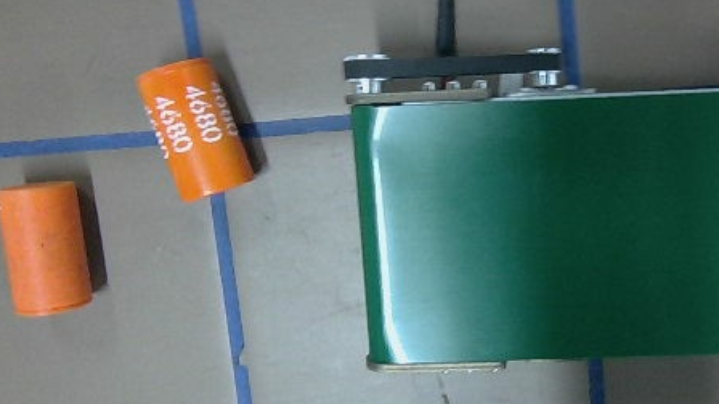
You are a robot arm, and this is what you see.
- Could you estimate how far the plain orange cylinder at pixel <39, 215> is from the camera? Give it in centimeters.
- 46.2 centimeters
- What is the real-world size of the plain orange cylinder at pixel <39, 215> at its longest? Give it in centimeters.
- 8.3 centimeters
